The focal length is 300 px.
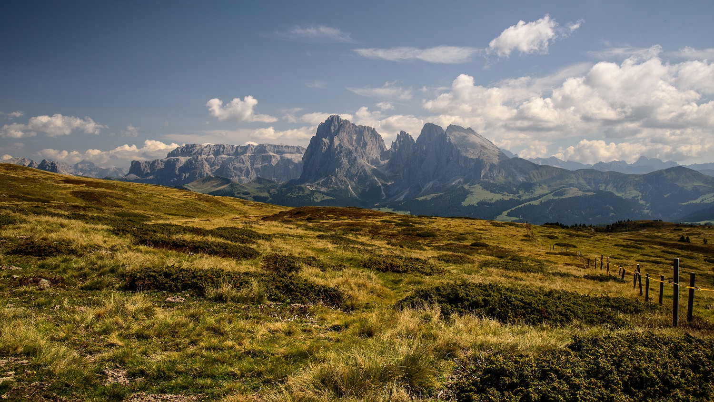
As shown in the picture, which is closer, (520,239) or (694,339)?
(694,339)

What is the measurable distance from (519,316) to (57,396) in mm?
13106

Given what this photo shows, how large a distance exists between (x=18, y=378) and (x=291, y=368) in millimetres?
4890

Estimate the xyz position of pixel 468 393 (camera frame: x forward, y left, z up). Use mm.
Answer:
(5398, -2028, -3504)

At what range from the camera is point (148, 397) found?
215 inches

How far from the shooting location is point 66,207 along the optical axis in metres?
42.2

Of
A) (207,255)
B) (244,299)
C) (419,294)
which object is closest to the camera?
(244,299)

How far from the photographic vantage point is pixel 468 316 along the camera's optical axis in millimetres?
10797

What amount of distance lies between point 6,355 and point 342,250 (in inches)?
819

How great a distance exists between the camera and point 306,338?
28.4ft

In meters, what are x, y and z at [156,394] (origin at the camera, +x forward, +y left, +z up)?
(5.60, 3.79, -3.65)

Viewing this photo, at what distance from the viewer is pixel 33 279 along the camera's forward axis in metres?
10.5

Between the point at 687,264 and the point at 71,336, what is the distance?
65.8m

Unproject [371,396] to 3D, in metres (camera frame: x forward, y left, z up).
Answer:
(5.41, -0.27, -3.57)

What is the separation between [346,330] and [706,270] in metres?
55.9

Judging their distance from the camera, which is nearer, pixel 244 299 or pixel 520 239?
pixel 244 299

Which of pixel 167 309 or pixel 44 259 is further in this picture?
pixel 44 259

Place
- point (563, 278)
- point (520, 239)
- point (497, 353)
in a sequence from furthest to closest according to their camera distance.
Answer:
point (520, 239)
point (563, 278)
point (497, 353)

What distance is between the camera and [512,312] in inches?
462

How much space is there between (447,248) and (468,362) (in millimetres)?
33951

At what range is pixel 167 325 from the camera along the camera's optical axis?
834 centimetres

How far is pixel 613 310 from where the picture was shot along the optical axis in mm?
13758

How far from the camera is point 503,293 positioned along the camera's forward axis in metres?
13.9
